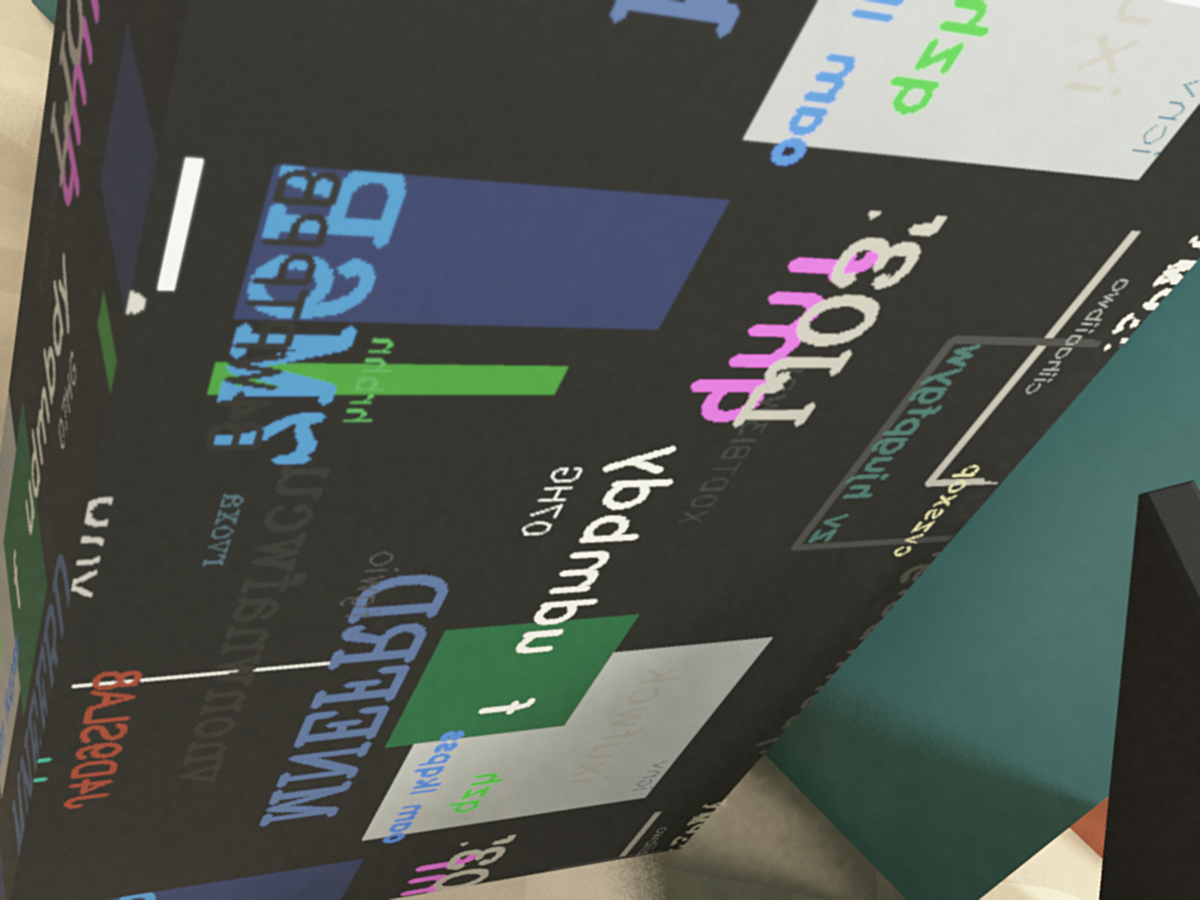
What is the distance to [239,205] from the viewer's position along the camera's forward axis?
0.15 meters

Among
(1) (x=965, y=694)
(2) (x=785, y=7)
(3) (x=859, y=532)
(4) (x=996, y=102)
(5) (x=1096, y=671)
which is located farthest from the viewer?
(1) (x=965, y=694)

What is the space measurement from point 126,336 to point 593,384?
2.36 inches

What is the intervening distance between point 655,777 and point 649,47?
18.8cm

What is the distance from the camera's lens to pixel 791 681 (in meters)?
0.29

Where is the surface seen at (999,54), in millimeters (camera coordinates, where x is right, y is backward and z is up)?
(45, -165, 45)

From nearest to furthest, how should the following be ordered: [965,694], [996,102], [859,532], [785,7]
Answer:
1. [785,7]
2. [996,102]
3. [859,532]
4. [965,694]

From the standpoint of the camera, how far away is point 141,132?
145 mm

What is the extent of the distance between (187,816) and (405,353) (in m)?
0.12

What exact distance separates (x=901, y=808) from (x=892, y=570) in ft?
0.35

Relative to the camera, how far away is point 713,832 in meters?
0.35

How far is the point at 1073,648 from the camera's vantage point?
0.981 ft

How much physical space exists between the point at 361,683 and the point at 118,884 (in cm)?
6.9

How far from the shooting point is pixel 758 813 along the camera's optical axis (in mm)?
358

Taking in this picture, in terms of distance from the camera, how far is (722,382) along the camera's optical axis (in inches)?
7.80

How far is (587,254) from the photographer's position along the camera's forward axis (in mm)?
169

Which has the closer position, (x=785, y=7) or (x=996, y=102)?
(x=785, y=7)

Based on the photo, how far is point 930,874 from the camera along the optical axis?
349 millimetres

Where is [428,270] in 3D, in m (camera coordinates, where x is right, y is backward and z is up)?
(-0.019, -0.163, 0.020)

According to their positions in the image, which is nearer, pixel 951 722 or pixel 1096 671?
pixel 1096 671

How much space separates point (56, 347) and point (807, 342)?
0.330 ft

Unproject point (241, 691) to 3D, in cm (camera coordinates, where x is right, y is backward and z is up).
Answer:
(-5.4, -22.1, -3.6)
